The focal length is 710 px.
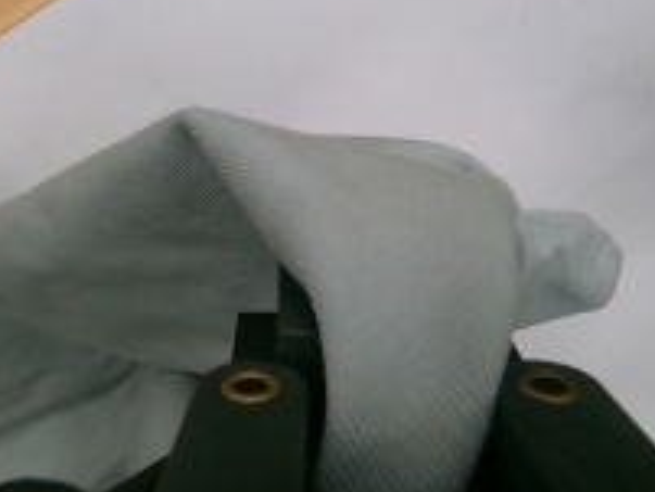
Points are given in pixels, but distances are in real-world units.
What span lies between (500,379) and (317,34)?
1.482ft

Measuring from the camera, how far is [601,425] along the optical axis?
0.072 metres

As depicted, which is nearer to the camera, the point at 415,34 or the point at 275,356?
the point at 275,356

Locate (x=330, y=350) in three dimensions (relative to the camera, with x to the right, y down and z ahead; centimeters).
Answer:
(0.0, 1.1, 7.7)

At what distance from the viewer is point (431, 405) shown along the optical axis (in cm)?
7.7

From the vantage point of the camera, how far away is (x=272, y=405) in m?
0.072

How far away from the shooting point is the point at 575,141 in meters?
0.497

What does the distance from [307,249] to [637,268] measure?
44.8 centimetres

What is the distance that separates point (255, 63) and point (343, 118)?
2.89 inches

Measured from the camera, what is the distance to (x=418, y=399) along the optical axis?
76 millimetres

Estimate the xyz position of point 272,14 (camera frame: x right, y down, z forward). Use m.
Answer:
(-0.040, -0.165, 0.500)

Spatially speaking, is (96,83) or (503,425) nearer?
(503,425)

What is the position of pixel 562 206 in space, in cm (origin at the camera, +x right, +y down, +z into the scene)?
(15.7, -2.7, 48.6)

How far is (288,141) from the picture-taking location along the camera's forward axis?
9.2 cm

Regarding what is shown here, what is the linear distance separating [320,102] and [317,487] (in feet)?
1.414

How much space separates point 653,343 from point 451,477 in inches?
17.35

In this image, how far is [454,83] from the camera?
50.0 centimetres

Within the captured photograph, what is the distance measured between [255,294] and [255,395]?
0.249 feet

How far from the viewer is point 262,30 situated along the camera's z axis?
49.7 centimetres

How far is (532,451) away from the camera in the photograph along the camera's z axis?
68 millimetres

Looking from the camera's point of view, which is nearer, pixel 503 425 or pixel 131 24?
pixel 503 425
